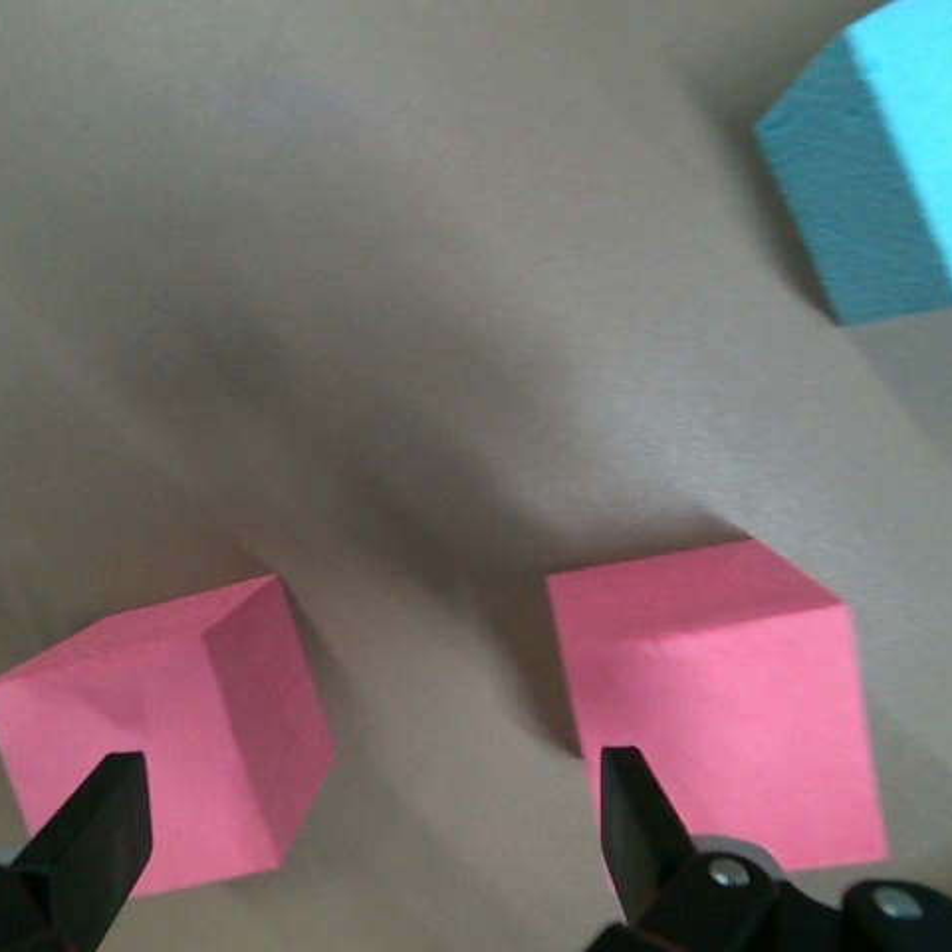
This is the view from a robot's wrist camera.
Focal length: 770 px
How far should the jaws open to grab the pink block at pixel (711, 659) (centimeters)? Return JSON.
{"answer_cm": 5.9}
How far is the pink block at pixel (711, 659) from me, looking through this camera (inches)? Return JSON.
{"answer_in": 6.3}
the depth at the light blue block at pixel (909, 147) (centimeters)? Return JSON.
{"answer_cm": 14.7}
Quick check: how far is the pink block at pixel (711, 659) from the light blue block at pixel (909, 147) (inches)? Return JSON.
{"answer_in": 4.3}
